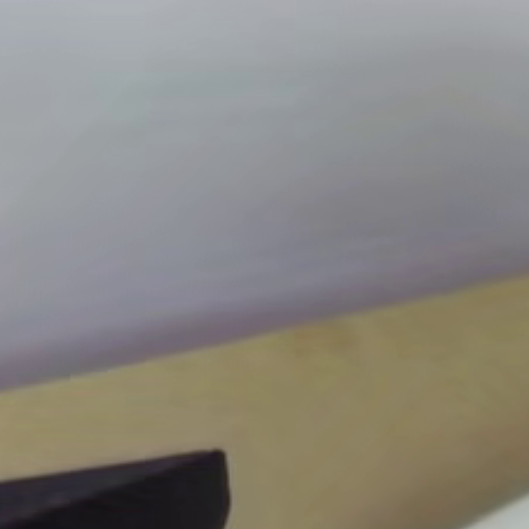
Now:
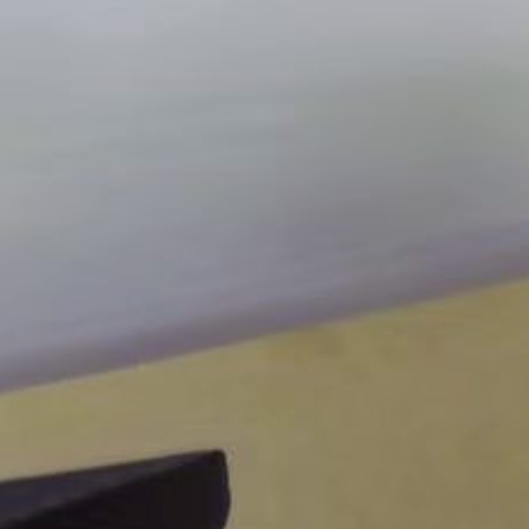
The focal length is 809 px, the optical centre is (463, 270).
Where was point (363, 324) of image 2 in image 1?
[369, 319]
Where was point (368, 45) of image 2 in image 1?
[376, 33]
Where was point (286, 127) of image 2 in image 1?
[291, 117]
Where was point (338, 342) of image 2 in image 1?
[343, 339]
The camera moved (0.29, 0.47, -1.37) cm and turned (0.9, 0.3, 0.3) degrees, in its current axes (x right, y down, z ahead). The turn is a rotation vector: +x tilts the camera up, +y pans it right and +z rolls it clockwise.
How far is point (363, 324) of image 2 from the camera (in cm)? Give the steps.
Same point in image 1: (369, 319)
Lens distortion: small
Corrected for the turn = (369, 319) rotated by (-0.9, -0.3, -0.3) degrees = (365, 332)
Shift in y = 332 - 324 = 8 px, too small to triangulate
Estimated depth ≈ 50.9 cm
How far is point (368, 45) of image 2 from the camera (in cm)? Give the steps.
Same point in image 1: (376, 33)
Lens distortion: too large to triangulate
Estimated depth ≈ 44.5 cm
